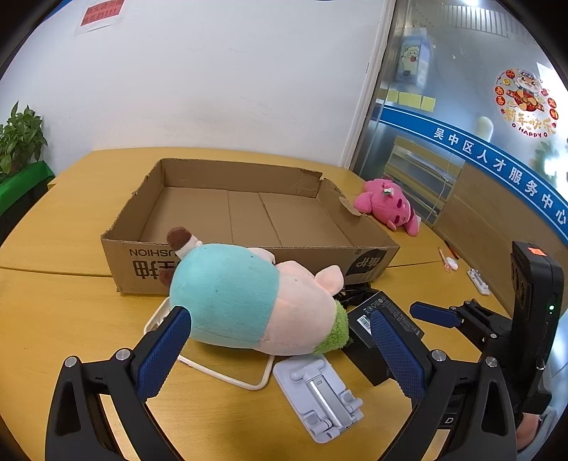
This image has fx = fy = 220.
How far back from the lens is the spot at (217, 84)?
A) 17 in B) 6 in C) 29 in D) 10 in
C
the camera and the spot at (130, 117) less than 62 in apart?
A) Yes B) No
A
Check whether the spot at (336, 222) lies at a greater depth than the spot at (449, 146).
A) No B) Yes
A
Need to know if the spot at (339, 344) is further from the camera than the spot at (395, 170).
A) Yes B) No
B
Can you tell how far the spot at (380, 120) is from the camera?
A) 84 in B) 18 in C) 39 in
C
